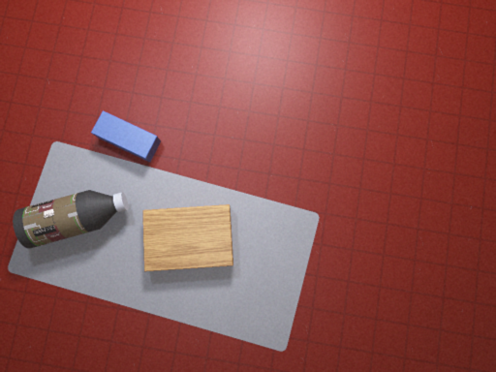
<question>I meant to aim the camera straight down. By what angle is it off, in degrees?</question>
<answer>9</answer>
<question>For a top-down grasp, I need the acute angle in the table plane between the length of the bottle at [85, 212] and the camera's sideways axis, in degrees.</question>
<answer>16</answer>
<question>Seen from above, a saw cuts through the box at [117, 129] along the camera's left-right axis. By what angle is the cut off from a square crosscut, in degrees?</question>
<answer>64</answer>
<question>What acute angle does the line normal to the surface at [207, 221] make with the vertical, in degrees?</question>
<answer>0</answer>
